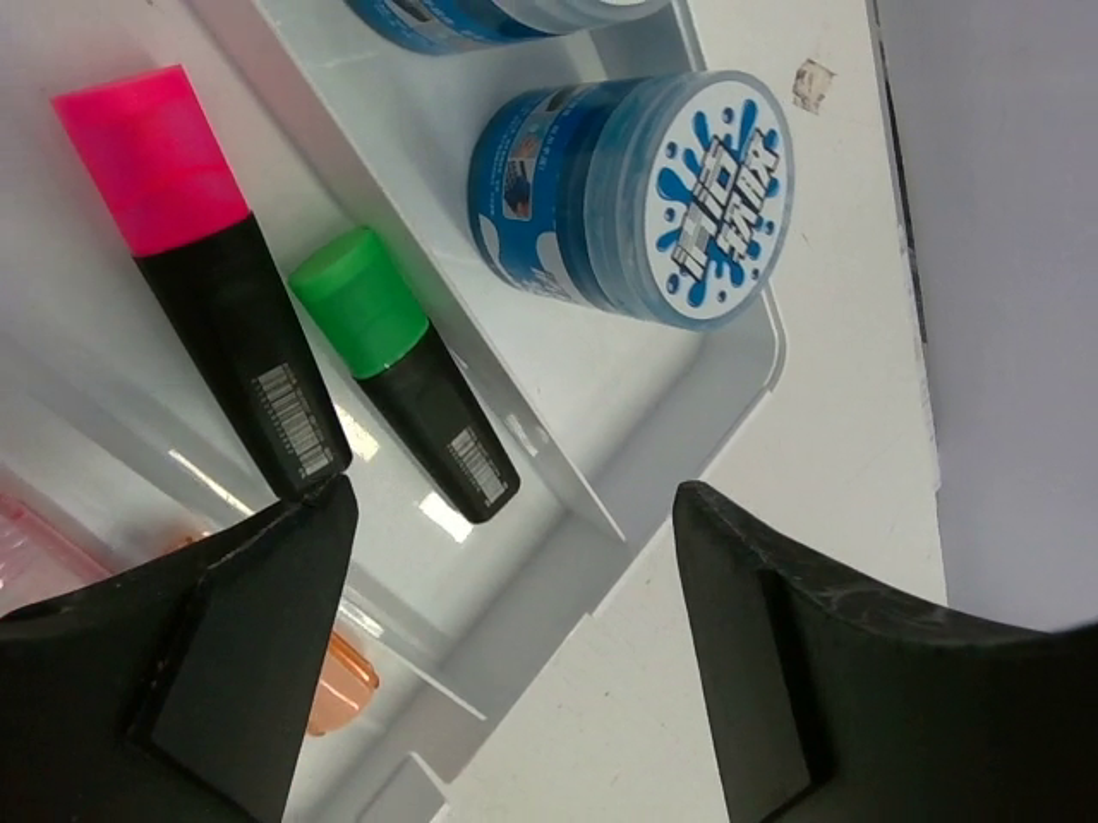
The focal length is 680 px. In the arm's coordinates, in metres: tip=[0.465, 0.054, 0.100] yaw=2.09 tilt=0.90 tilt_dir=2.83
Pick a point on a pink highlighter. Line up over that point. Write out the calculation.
Pink highlighter: pixel (139, 129)
Going straight down, the gripper lands at: (355, 417)
Gap right in the image ≈ -0.049 m
Gap up in the image ≈ 0.076 m
Image right, in the arm's axes = (cos(yaw), sin(yaw)) = (cos(2.09), sin(2.09)) = (-0.496, 0.868)
Image up, in the arm's axes = (-sin(yaw), cos(yaw)) = (-0.868, -0.496)
Move = gap right × image right + gap up × image up = -0.049 × (-0.496, 0.868) + 0.076 × (-0.868, -0.496) = (-0.042, -0.080) m
New position = tip + move = (0.465, 0.054) + (-0.042, -0.080) = (0.423, -0.026) m
Distance to move = √((-0.042)² + (-0.080)²) = 0.090 m
Lined up before moving (within 0.02 m)? 0.090 ≥ 0.02, so no
